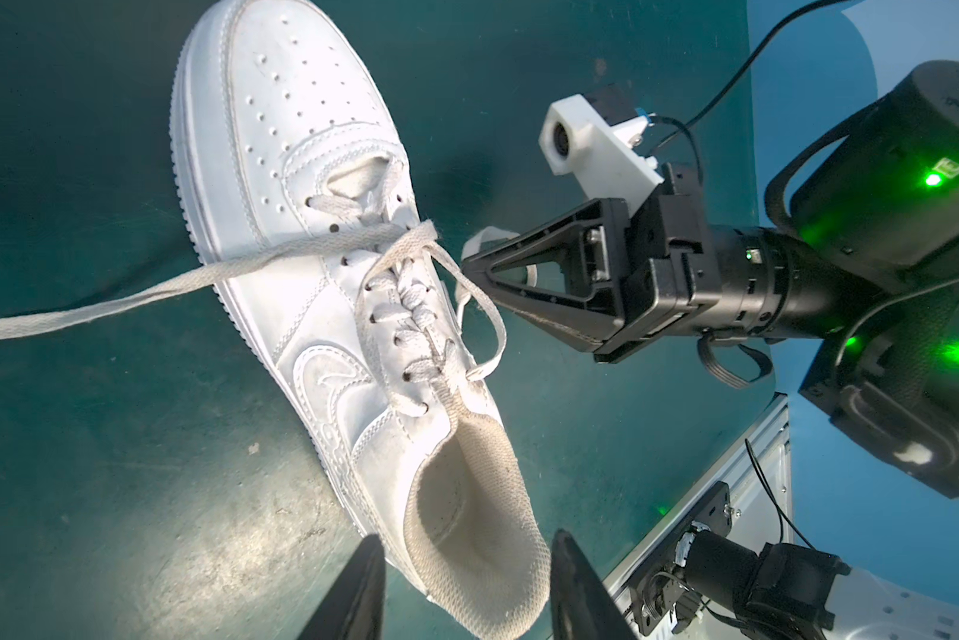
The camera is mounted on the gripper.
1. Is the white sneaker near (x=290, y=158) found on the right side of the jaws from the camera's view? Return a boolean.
False
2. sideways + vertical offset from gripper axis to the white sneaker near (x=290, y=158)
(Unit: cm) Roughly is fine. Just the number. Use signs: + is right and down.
(-7, -7)
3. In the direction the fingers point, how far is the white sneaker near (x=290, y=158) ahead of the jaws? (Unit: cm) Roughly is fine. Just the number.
11
